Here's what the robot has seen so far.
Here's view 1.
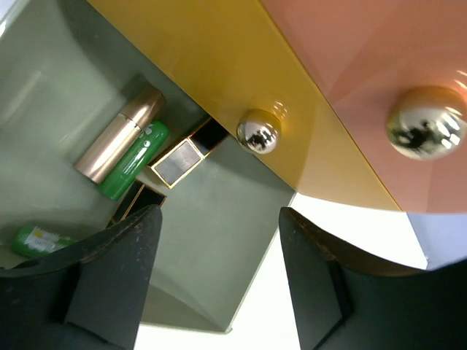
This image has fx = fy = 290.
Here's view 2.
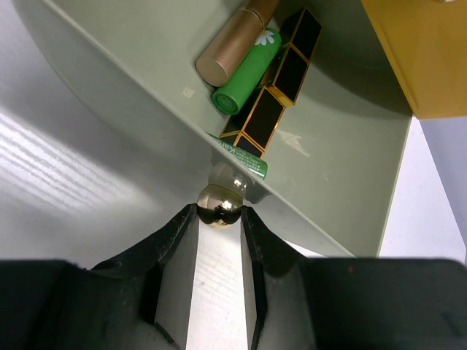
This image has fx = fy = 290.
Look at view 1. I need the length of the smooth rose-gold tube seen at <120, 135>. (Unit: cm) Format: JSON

{"result_cm": 8.1}

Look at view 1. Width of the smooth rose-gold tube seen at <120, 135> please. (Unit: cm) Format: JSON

{"result_cm": 2.1}

